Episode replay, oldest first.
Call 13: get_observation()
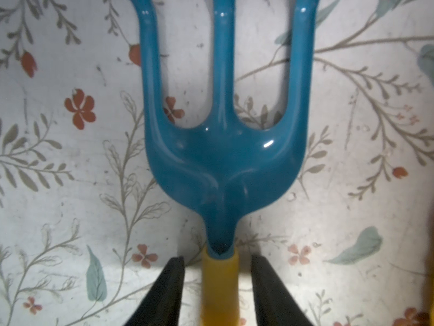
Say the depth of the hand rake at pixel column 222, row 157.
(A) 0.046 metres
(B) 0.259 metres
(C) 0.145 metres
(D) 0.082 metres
D
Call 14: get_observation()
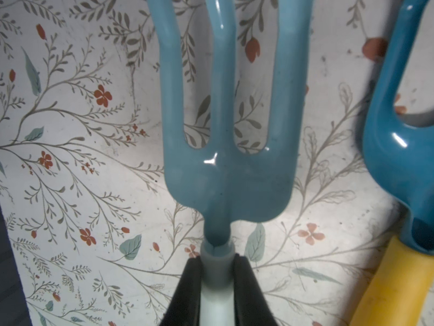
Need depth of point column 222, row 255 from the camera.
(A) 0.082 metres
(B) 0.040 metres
A
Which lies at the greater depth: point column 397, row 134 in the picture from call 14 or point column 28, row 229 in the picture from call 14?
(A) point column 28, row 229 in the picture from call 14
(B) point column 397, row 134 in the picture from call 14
A
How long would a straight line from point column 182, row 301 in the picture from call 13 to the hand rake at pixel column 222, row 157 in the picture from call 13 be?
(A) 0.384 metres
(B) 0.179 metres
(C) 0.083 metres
C
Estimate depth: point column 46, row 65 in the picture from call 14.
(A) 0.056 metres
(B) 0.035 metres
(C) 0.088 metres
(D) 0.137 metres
D
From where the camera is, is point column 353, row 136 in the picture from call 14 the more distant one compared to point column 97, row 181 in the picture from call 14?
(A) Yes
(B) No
B
